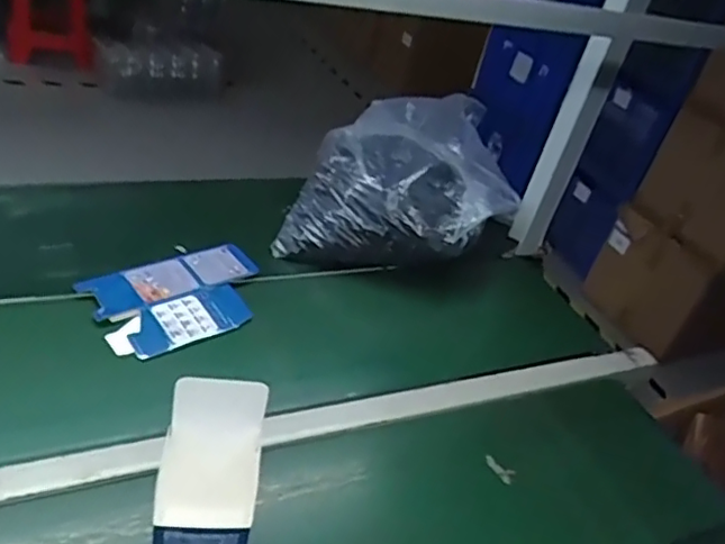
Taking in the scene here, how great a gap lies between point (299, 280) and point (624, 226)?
162.5 cm

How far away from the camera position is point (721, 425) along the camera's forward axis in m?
1.290

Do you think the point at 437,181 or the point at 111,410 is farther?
the point at 437,181

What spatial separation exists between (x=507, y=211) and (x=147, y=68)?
1.818 metres

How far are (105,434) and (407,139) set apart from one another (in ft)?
2.238

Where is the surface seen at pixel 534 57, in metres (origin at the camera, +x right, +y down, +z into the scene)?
(0.606, -0.754, 2.342)

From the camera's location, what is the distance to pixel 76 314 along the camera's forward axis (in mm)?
817

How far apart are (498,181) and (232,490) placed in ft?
2.259

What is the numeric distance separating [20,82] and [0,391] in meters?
1.980

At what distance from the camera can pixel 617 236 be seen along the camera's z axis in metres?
2.334

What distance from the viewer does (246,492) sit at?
62.4cm

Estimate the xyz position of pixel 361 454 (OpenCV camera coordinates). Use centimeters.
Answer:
(-0.1, 22.0, 80.2)

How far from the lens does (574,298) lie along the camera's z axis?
98.83 inches

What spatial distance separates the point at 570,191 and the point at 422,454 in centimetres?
181.2

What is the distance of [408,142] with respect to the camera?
112.8 centimetres

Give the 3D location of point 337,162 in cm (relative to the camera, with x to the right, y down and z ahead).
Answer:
(-3.8, -16.9, 102.7)

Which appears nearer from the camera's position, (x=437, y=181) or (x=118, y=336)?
(x=118, y=336)

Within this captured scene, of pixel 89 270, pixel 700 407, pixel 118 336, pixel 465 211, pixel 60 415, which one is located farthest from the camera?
pixel 700 407

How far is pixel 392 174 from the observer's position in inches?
40.45

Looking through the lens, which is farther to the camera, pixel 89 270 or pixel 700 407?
pixel 700 407

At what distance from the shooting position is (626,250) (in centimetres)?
235.0

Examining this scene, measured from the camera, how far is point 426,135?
3.786 ft

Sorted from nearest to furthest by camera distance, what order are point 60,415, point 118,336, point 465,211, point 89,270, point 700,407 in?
point 60,415, point 118,336, point 89,270, point 465,211, point 700,407
